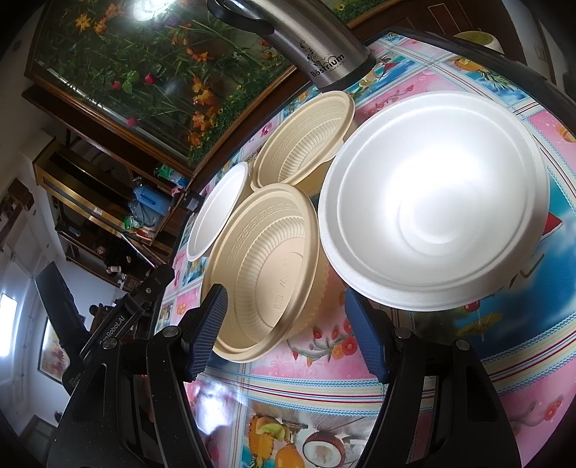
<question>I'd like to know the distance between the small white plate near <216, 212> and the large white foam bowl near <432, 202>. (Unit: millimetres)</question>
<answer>298 millimetres</answer>
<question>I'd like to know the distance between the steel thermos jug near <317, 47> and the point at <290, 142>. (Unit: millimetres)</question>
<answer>168 millimetres</answer>
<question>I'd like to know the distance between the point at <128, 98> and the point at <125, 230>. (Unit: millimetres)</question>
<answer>1420 millimetres</answer>
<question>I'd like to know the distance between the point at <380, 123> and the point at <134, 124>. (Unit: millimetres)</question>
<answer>1641 millimetres</answer>
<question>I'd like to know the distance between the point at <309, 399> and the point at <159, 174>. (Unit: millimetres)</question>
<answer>1630 millimetres</answer>
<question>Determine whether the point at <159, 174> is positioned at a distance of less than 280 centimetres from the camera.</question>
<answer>yes</answer>
